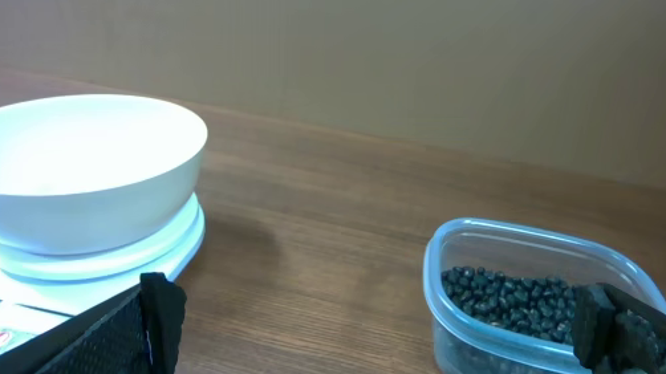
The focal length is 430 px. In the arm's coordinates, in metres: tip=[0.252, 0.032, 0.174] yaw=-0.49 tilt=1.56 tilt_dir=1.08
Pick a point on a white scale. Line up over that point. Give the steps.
White scale: at (60, 284)
Spot straight below the gripper: below the image
Gap right in the image ≈ -0.195 m
Gap up in the image ≈ 0.147 m
Image right, in the arm's axes = (cos(yaw), sin(yaw)) = (cos(-0.49), sin(-0.49)) = (0.882, -0.471)
Image up, in the arm's axes = (-sin(yaw), cos(yaw)) = (0.471, 0.882)
Move = gap right × image right + gap up × image up = -0.195 × (0.882, -0.471) + 0.147 × (0.471, 0.882) = (-0.103, 0.221) m
New position = tip + move = (0.252, 0.032) + (-0.103, 0.221) = (0.149, 0.253) m
Length of the move = √((-0.103)² + 0.221²) = 0.244 m
Lined up before moving (within 0.02 m)? 0.244 ≥ 0.02, so no
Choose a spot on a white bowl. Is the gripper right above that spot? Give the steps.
White bowl: at (81, 163)
Spot straight below the gripper: below the image
Gap right in the image ≈ -0.249 m
Gap up in the image ≈ 0.263 m
Image right, in the arm's axes = (cos(yaw), sin(yaw)) = (cos(-0.49), sin(-0.49)) = (0.882, -0.471)
Image up, in the arm's axes = (-sin(yaw), cos(yaw)) = (0.471, 0.882)
Move = gap right × image right + gap up × image up = -0.249 × (0.882, -0.471) + 0.263 × (0.471, 0.882) = (-0.096, 0.349) m
New position = tip + move = (0.252, 0.032) + (-0.096, 0.349) = (0.156, 0.381) m
Length of the move = √((-0.096)² + 0.349²) = 0.362 m
Lined up (within 0.02 m)? 0.362 ≥ 0.02, so no
